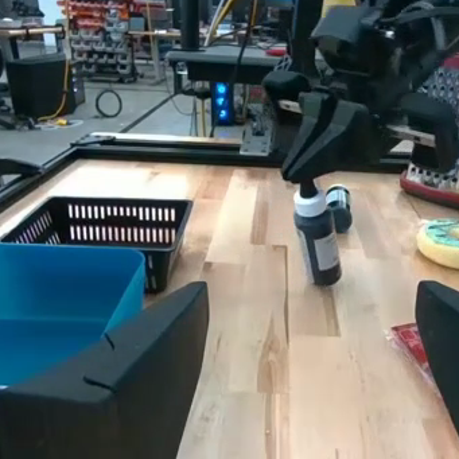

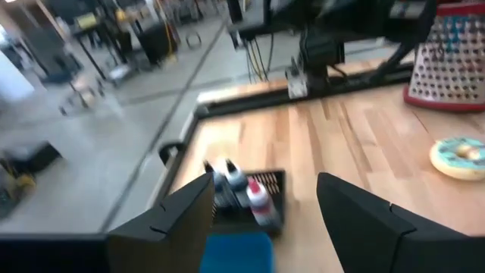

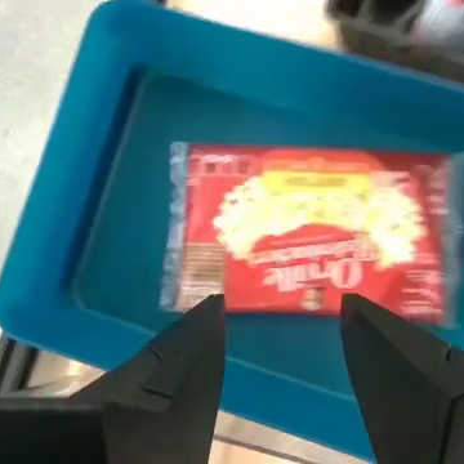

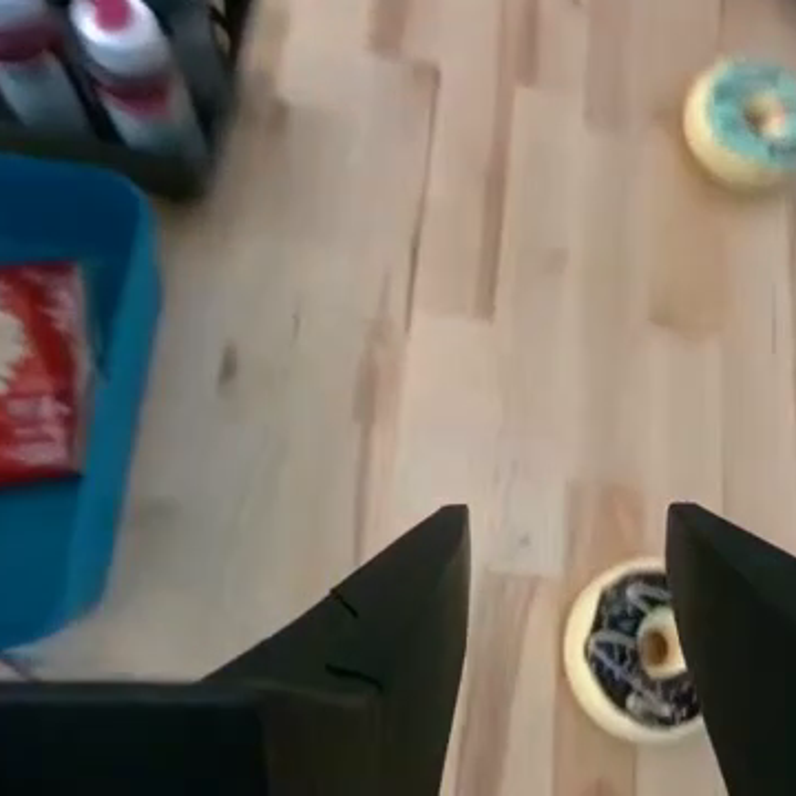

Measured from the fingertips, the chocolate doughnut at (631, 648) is 23 cm away.
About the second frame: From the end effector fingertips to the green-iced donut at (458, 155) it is 43 cm.
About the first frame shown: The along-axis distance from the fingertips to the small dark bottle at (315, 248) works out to 26 cm.
